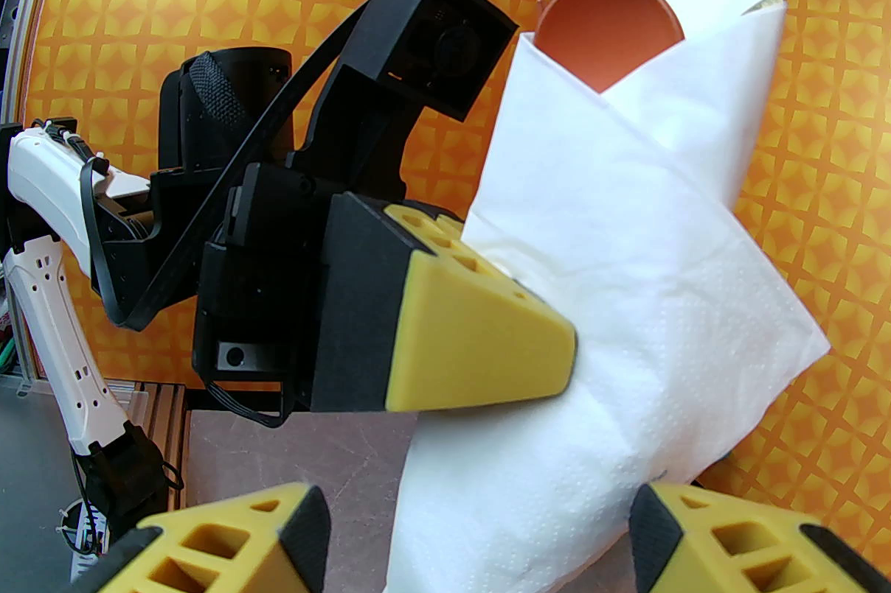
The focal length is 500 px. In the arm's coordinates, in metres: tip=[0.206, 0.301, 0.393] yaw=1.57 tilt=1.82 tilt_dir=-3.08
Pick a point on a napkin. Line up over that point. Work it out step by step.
Napkin: at (626, 288)
Spot straight below the gripper: (466, 547)
Gap right in the picture ≈ 0.018 m
Gap up in the picture ≈ 0.010 m
Picture right, in the arm's axes = (cos(yaw), sin(yaw)) = (cos(1.57), sin(1.57)) = (0.001, 1.000)
Picture up, in the arm's axes = (-sin(yaw), cos(yaw)) = (-1.000, 0.001)
Move = gap right * picture right + gap up * picture up = 0.018 * (0.001, 1.000) + 0.010 * (-1.000, 0.001) = (-0.010, 0.018) m
Target = tip + move = (0.206, 0.301) + (-0.010, 0.018) = (0.196, 0.319) m
Length of the move = sqrt((-0.010)^2 + 0.018^2) = 0.021 m
Lined up before moving (within 0.02 m)? 0.021 >= 0.02, so no
